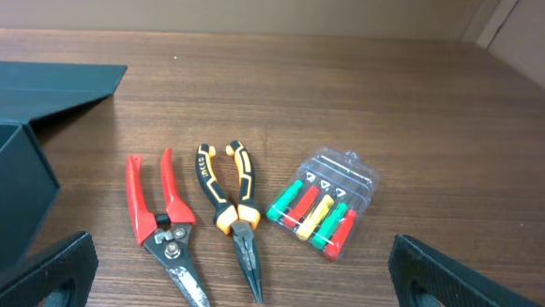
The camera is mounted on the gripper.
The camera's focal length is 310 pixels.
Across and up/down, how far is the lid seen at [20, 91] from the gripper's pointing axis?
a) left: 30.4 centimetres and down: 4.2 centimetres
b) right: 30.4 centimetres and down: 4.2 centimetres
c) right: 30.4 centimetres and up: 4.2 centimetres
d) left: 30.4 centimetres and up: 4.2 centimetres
a
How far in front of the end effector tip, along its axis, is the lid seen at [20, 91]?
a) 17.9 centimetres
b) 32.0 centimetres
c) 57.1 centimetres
b
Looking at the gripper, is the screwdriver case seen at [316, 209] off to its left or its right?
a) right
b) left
a
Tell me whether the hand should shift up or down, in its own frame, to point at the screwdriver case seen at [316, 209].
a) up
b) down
b
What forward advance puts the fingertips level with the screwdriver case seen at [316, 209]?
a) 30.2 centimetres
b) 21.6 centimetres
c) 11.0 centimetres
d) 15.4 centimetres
d
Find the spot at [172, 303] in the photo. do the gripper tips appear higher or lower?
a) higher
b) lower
a
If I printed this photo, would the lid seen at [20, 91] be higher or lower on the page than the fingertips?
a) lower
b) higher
b
